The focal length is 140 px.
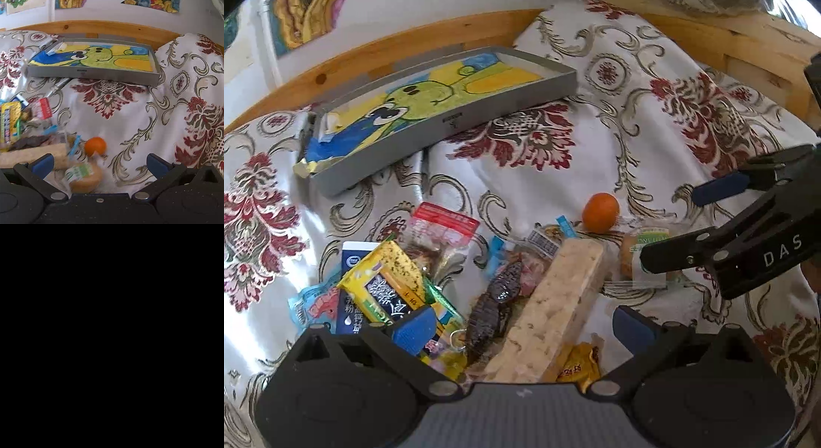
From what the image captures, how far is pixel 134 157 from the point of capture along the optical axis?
0.747ft

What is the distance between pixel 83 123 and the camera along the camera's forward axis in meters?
0.281

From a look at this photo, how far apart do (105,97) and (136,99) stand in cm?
6.5

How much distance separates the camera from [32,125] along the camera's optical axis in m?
0.265

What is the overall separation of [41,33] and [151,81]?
0.451 meters

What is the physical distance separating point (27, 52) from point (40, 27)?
0.643 ft

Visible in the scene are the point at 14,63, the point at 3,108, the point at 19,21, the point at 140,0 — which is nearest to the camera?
the point at 3,108

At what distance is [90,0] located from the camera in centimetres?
46.2

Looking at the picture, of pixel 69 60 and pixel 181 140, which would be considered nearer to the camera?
pixel 181 140

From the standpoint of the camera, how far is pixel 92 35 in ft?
1.639

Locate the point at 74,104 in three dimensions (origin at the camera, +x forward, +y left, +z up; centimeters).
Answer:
(29.9, 8.0, 1.7)

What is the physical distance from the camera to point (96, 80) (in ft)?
1.121

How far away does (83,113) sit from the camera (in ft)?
0.954

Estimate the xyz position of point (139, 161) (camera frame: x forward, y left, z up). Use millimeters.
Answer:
(221, -46, -79)

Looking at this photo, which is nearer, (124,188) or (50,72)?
(124,188)

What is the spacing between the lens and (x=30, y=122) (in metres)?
0.261

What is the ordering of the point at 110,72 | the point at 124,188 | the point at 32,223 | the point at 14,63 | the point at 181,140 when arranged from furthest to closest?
1. the point at 14,63
2. the point at 110,72
3. the point at 181,140
4. the point at 124,188
5. the point at 32,223

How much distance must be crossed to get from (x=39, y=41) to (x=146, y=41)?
39.5cm

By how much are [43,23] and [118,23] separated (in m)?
0.320

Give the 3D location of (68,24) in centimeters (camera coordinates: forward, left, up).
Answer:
(47.7, 16.4, 35.2)

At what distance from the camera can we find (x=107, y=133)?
0.267m

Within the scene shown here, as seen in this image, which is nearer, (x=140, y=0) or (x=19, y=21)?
(x=140, y=0)

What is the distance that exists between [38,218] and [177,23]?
26.88 inches
